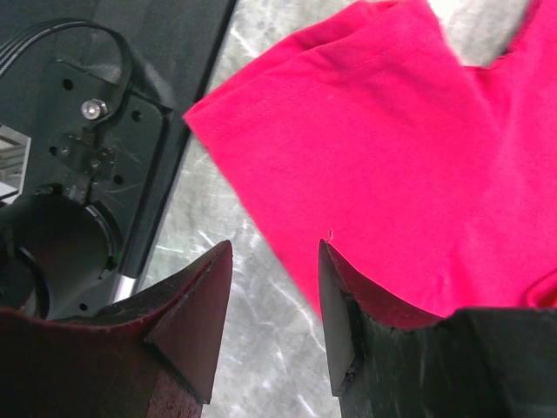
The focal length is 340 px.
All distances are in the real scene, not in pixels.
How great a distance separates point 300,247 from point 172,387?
14.3 cm

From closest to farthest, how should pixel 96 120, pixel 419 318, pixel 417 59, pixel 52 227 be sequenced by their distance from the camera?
1. pixel 419 318
2. pixel 417 59
3. pixel 52 227
4. pixel 96 120

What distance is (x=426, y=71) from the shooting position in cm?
15.4

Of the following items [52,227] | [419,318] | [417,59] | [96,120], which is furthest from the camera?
[96,120]

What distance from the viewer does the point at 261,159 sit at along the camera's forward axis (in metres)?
0.197

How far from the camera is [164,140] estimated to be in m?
0.199

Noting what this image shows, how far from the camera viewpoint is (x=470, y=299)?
217mm

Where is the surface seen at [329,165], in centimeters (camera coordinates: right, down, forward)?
(2.5, -2.4, 19.6)

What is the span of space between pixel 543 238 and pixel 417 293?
0.264 feet

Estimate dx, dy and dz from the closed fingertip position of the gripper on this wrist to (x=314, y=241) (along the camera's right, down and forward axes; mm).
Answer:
(23, 3, 64)

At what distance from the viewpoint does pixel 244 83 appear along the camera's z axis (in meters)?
0.182

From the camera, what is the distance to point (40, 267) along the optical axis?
0.517 ft

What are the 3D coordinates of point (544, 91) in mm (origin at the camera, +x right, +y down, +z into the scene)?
(133, -60, 174)

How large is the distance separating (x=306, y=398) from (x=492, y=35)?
265 millimetres

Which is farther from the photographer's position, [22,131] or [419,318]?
[22,131]

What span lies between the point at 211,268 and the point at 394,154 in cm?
12.6

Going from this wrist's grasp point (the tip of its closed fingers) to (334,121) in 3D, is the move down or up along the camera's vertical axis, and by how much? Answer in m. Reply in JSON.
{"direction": "up", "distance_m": 0.065}

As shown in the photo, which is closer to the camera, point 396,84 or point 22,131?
point 396,84

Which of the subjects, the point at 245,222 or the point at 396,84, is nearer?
the point at 396,84

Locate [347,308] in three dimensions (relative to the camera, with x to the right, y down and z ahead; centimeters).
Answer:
(1.4, 2.4, 7.9)

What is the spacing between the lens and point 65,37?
0.594 ft

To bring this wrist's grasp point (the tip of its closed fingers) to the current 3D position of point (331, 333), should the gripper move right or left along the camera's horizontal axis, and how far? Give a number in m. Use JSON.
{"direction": "right", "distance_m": 0.019}

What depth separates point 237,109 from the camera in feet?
0.601

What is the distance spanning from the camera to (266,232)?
213 millimetres

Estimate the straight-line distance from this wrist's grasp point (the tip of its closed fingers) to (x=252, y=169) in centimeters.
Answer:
6.6

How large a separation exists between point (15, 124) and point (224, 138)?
125 mm
